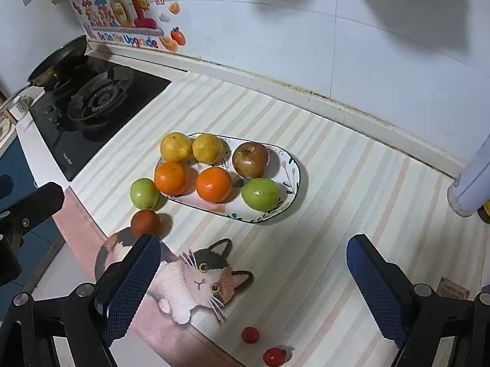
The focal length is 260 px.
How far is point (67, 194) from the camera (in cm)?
50.5
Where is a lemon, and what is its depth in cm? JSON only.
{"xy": [175, 146], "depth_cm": 44.6}
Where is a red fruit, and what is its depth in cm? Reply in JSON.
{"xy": [250, 334], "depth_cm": 30.2}
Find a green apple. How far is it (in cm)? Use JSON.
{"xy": [259, 194], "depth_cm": 38.6}
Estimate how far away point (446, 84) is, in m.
0.304
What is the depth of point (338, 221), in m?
0.399
